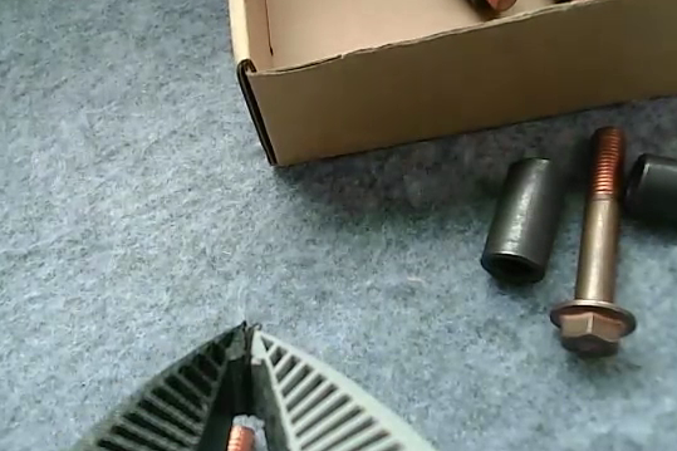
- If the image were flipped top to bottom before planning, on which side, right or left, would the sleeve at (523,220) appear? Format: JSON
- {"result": "right"}
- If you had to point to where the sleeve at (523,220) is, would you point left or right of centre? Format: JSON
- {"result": "right"}
